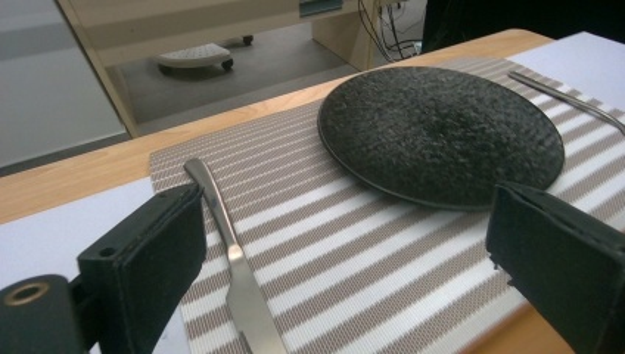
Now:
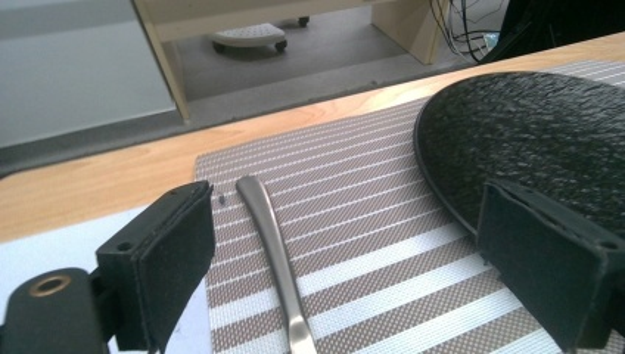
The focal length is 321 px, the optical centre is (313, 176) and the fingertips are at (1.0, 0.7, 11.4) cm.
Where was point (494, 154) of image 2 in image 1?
[379, 126]
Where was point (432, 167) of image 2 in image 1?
[330, 137]
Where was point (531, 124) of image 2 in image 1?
[408, 104]
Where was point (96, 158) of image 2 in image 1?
[58, 163]
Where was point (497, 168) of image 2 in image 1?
[381, 136]
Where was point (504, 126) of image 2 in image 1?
[389, 106]
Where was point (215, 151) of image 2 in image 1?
[166, 147]
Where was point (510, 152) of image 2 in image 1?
[391, 124]
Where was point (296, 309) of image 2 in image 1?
[233, 241]
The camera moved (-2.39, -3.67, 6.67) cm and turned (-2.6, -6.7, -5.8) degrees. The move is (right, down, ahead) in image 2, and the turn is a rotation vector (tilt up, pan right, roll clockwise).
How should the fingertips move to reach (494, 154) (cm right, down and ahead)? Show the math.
In image 1: (379, 126)
Lens distortion: small
With the camera's turn undone = (379, 126) rotated by (2.6, 6.7, 5.8) degrees = (426, 118)
Parallax in x = 426 - 494 = -68 px
Pixels from centre = 426 - 313 = 113 px
Depth = (focal length * move right - pixels from centre * move ahead) / parallax = (321 * (-2.39) - 113 * 6.67) / (-68) = (-767.19 - 753.71) / (-68) = -1520.9 / (-68) = 22.4 cm
Right of the camera = (x - centre x) * depth / focal length = (494 - 313) * 22.4 / 321 = 12.6 cm
Down from the camera = (y - centre y) * depth / focal length = (154 - 176) * 22.4 / 321 = -1.5 cm
Offset = (right, down, depth) - fingertips = (12.6, -1.5, 22.4) - (1.0, 0.7, 11.4) = (11.6, -2.2, 11.0) cm
Between the fingers? no
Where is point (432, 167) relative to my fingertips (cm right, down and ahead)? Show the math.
In image 1: (330, 137)
Lens distortion: small
With the camera's turn undone = (330, 137) rotated by (2.6, 6.7, 5.8) degrees = (373, 125)
Parallax in x = 373 - 432 = -59 px
Pixels from centre = 373 - 313 = 60 px
Depth = (focal length * move right - pixels from centre * move ahead) / parallax = (321 * (-2.39) - 60 * 6.67) / (-59) = (-767.19 - 400.2) / (-59) = -1167.39 / (-59) = 19.8 cm
Right of the camera = (x - centre x) * depth / focal length = (432 - 313) * 19.8 / 321 = 7.3 cm
Down from the camera = (y - centre y) * depth / focal length = (167 - 176) * 19.8 / 321 = -0.6 cm
Offset = (right, down, depth) - fingertips = (7.3, -0.6, 19.8) - (1.0, 0.7, 11.4) = (6.3, -1.3, 8.4) cm
Between the fingers? no
